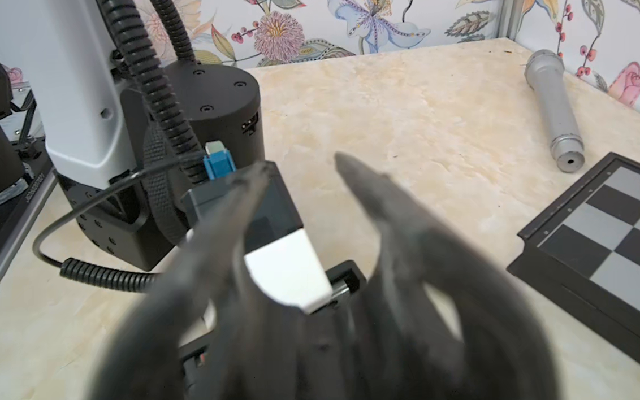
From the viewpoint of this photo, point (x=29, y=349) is 29 centimeters away.
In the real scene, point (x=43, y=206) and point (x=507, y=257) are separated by 45 centimeters, point to point.
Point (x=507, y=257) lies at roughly 31 centimeters from the camera.
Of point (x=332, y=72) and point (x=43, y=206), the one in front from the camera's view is point (x=43, y=206).
